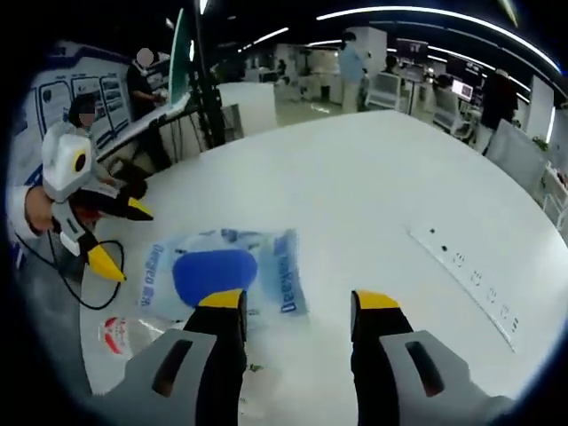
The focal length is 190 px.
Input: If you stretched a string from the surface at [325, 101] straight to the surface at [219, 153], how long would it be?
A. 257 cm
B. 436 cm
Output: B.
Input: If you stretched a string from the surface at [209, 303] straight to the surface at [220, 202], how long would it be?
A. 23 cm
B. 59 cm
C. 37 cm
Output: A.
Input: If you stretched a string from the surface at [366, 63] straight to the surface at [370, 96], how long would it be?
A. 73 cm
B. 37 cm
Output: A.
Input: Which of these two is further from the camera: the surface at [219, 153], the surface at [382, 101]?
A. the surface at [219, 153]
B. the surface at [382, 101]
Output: B.
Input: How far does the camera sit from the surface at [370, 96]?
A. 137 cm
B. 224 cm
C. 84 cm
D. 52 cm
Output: B.
